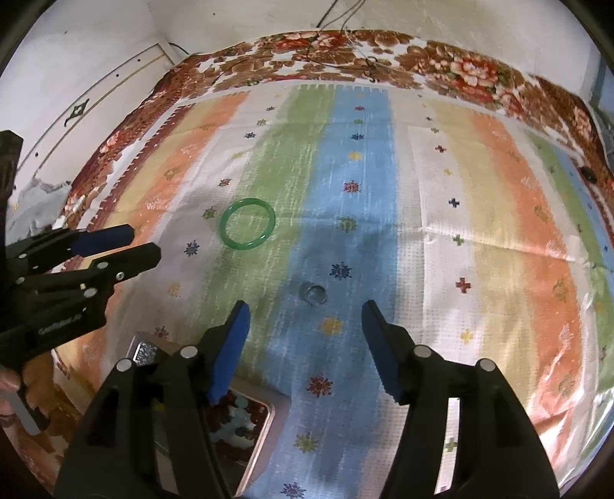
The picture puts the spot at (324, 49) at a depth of 60.6 cm.
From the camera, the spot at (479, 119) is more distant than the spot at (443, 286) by 15.7 cm.
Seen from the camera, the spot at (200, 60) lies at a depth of 70.7 cm.
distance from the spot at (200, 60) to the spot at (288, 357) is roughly 114.4 cm
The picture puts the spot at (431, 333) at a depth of 19.5 cm.
